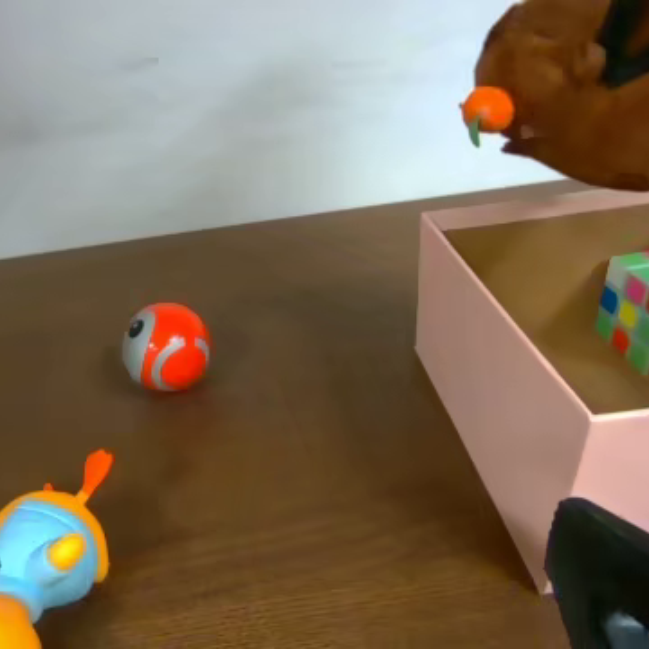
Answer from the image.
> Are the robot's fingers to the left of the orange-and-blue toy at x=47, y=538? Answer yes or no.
no
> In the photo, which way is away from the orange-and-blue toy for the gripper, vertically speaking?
up
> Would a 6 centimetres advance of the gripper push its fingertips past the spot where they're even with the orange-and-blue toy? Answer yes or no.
no
